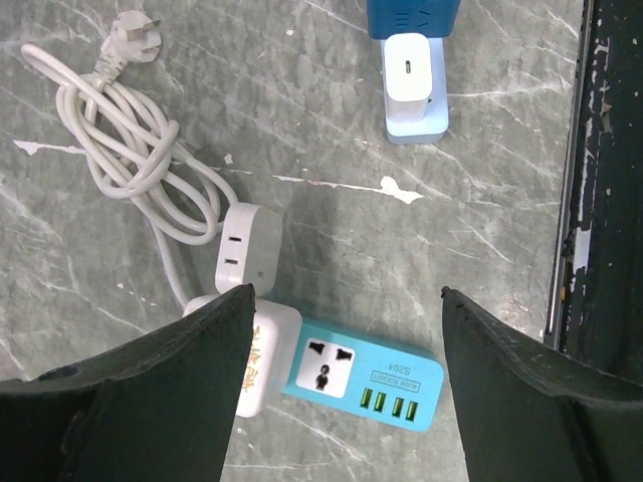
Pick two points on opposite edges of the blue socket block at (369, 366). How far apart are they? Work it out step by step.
True size ≈ 5.2 cm
Endpoints: (356, 414), (377, 338)
Size in the image = √((377 - 356)² + (414 - 338)²) = 79 px
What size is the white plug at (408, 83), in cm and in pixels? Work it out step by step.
True size ≈ 5.3 cm
Endpoints: (405, 33), (411, 120)
Size in the image = √((411 - 405)² + (120 - 33)²) = 87 px
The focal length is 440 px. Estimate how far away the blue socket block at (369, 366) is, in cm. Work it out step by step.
Distance = focal length × true size / size in the image = 440 × 5.2 / 79 = 29.0 cm
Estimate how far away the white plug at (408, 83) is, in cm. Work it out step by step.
Distance = focal length × true size / size in the image = 440 × 5.3 / 87 = 26.8 cm
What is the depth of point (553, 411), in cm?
6.2
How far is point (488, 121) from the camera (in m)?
0.330
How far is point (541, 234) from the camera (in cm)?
32.2
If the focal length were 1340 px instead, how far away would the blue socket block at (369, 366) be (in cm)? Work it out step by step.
Distance = focal length × true size / size in the image = 1340 × 5.2 / 79 = 88.2 cm
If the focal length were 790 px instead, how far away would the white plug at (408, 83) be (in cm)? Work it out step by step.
Distance = focal length × true size / size in the image = 790 × 5.3 / 87 = 48.1 cm
